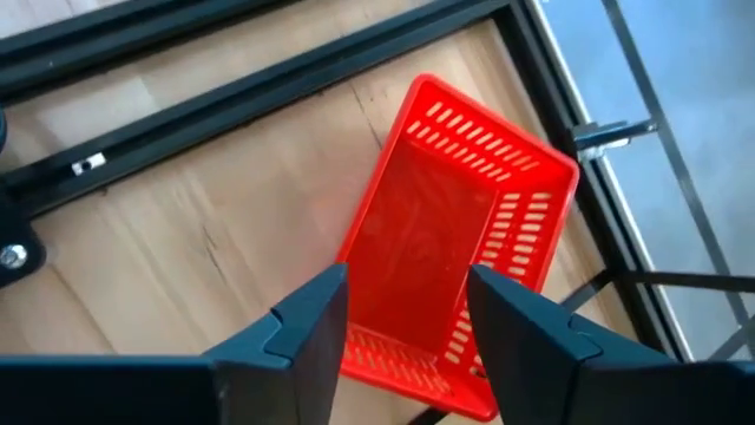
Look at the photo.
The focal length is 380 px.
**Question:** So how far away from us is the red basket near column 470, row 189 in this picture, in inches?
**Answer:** 10.5 inches.

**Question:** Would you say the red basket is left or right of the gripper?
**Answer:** Right.

